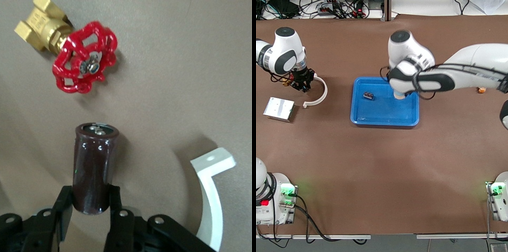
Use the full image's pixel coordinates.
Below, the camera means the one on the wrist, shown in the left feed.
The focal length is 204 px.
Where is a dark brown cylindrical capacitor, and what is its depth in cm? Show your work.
Pixel: (94, 168)
Edge pixels: (92, 214), (97, 123)
Size in the image = √((97 - 92)² + (214 - 123)²) = 91 px
True size ≈ 6.7 cm
Depth = focal length × true size / size in the image = 204 × 6.7 / 91 = 15.0 cm
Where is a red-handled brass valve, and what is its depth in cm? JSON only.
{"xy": [85, 63], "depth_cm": 12.9}
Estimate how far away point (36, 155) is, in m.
0.18
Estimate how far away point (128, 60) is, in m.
0.16
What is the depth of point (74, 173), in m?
0.15
